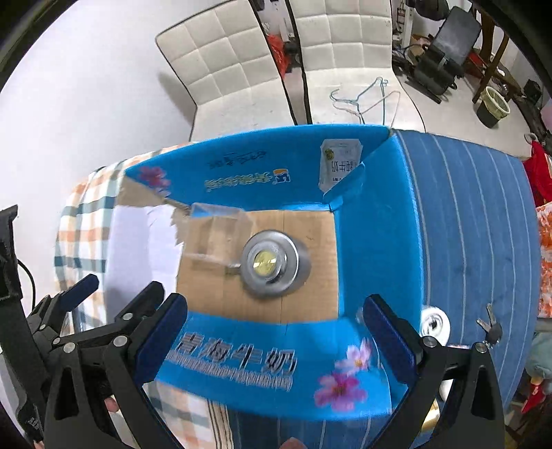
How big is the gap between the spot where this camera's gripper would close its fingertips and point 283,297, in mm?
117

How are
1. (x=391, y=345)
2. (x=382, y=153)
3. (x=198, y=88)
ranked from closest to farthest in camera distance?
(x=391, y=345)
(x=382, y=153)
(x=198, y=88)

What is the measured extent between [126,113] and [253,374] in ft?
2.833

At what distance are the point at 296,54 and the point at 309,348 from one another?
5.352 ft

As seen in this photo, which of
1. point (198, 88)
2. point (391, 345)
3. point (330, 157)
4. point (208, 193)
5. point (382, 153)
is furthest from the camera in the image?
point (198, 88)

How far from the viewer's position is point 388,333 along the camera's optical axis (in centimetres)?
7.4

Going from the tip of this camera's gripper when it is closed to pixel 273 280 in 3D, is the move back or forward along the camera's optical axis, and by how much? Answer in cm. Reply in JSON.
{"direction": "forward", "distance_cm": 7.3}

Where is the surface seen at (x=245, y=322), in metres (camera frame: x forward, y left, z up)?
(0.241, 0.036, -0.108)

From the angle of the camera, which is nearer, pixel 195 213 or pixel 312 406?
pixel 312 406

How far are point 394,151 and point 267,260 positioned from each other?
0.152 m

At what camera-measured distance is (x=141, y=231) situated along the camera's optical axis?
0.796ft

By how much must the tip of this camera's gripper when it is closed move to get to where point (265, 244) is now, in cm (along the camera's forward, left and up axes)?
(7.4, 1.0, 2.7)

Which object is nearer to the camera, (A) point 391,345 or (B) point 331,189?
(A) point 391,345

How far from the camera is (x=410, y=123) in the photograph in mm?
517

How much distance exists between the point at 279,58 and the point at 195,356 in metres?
1.489

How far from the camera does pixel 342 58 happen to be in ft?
1.891

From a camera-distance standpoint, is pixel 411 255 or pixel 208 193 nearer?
pixel 411 255

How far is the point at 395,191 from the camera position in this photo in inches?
5.80

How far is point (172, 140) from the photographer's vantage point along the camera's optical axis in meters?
0.837

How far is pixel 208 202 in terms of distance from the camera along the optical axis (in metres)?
0.262

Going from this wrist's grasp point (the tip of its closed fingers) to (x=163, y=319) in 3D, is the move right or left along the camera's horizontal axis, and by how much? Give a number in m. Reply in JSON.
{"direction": "left", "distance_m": 0.049}

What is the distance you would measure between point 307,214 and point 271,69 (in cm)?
72.8

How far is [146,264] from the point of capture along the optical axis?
25.0 cm

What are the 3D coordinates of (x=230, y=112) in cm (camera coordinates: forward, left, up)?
(70.8, 17.1, 47.1)

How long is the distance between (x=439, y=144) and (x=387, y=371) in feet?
1.021

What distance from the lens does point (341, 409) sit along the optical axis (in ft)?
0.390

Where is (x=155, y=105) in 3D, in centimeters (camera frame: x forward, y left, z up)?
(67.5, 51.3, 55.0)
